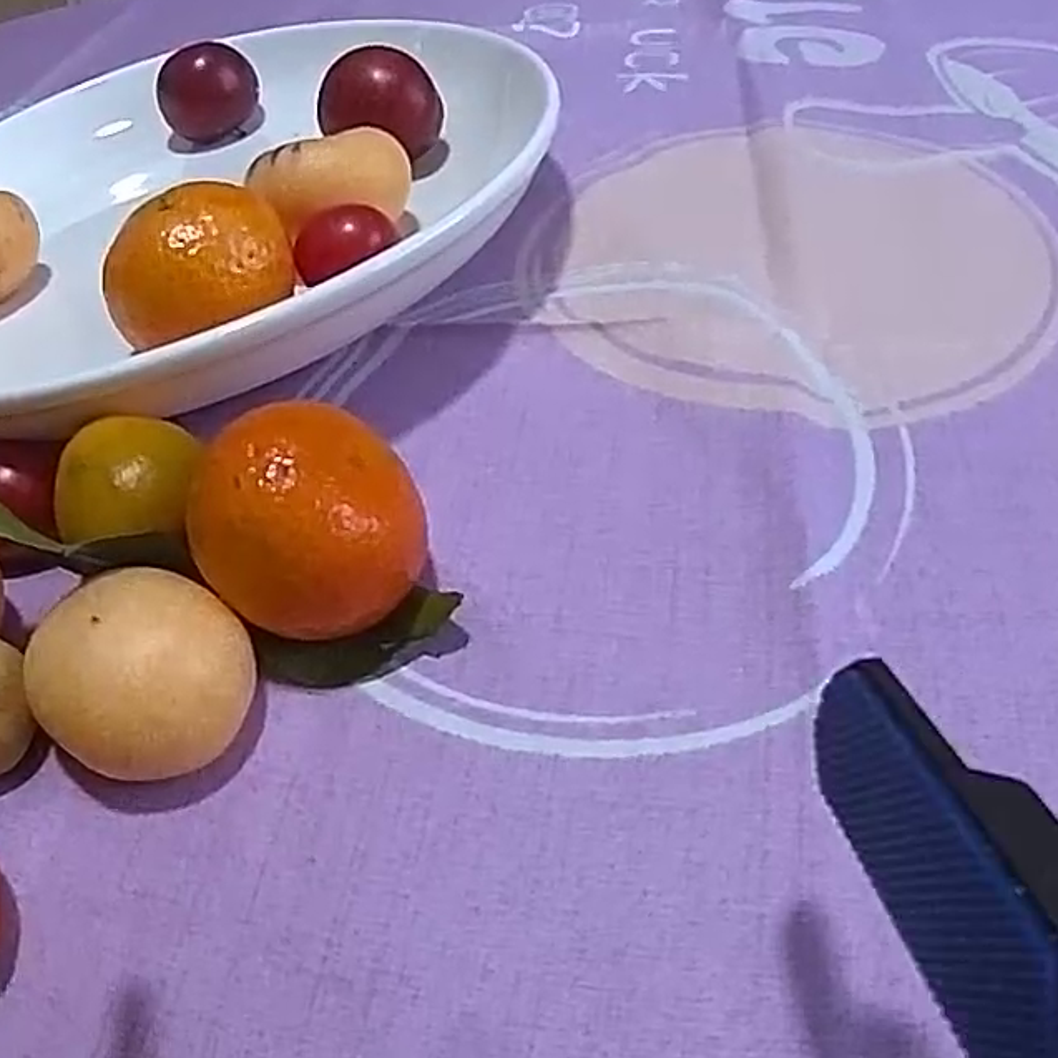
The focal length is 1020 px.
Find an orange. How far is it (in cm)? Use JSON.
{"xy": [304, 512], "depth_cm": 18.1}
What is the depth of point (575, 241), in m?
0.30
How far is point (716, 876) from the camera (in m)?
0.15
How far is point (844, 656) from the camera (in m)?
0.17
